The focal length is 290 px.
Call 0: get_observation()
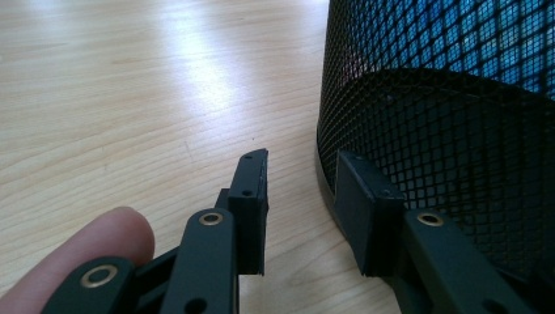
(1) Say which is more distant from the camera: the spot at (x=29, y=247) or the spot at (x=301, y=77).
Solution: The spot at (x=301, y=77).
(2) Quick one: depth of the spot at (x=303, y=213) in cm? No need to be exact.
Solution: 14 centimeters.
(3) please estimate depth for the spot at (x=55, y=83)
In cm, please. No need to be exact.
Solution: 21 centimeters.
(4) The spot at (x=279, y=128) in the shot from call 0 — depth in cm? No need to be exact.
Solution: 19 centimeters.
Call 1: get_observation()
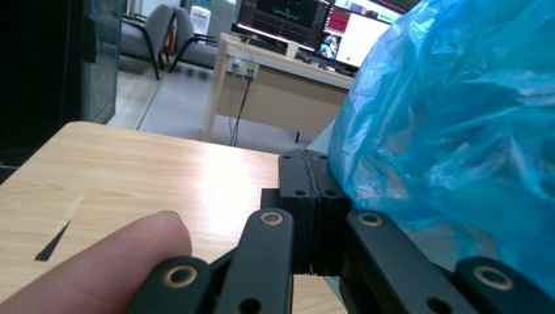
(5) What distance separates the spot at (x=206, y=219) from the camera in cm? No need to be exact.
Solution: 36 centimeters.
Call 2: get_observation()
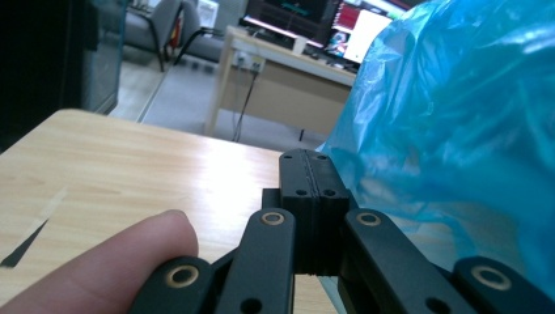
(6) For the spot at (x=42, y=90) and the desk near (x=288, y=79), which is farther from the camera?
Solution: The desk near (x=288, y=79).
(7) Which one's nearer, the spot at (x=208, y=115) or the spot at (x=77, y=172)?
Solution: The spot at (x=77, y=172).
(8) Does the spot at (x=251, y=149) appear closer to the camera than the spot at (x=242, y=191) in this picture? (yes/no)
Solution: No.
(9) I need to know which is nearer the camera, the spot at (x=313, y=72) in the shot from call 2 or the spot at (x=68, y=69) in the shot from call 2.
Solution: The spot at (x=68, y=69) in the shot from call 2.
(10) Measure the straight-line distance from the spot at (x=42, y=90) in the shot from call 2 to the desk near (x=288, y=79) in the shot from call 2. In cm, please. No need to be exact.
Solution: 110 centimeters.
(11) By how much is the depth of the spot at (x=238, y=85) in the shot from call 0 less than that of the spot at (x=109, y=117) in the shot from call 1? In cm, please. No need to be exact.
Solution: 150 centimeters.
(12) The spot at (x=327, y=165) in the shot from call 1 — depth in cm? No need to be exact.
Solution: 10 centimeters.
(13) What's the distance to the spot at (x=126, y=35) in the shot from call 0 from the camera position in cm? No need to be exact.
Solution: 28 centimeters.
